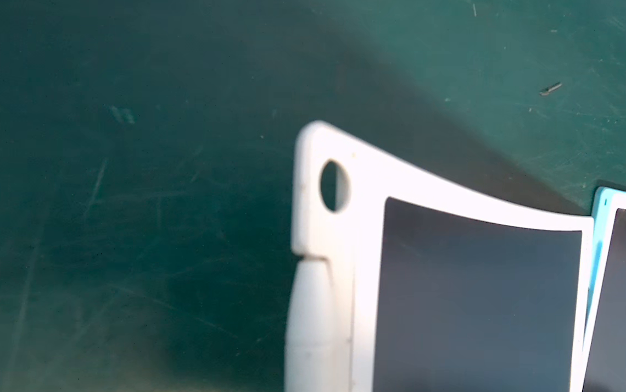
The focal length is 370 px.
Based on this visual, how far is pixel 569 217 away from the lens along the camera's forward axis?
21.0 cm

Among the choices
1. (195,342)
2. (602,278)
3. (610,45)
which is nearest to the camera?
(195,342)

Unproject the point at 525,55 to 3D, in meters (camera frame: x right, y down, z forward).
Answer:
(0.109, -0.067, 0.176)

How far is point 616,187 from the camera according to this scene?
22.9 cm

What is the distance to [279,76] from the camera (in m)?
0.130

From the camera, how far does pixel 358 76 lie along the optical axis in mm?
141

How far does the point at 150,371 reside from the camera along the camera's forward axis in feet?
0.413

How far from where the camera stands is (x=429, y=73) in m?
0.154

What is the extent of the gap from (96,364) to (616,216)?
301 mm

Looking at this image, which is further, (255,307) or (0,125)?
(255,307)

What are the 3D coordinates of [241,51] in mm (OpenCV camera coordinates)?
(-21, -43, 124)

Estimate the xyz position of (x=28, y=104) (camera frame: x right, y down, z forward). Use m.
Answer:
(-0.070, -0.021, 0.106)

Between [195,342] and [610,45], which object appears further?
[610,45]

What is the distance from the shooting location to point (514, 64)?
0.568ft

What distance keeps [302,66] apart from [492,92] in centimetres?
9.8

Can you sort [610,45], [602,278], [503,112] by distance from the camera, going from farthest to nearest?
[602,278] → [610,45] → [503,112]

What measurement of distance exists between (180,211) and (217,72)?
0.138 feet

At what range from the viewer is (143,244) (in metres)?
0.121

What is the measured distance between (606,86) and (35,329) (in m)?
0.294

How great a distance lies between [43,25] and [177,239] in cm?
6.1

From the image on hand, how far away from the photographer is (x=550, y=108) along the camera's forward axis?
0.619ft

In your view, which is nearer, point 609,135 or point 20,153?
point 20,153

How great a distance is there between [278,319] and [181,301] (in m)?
0.034
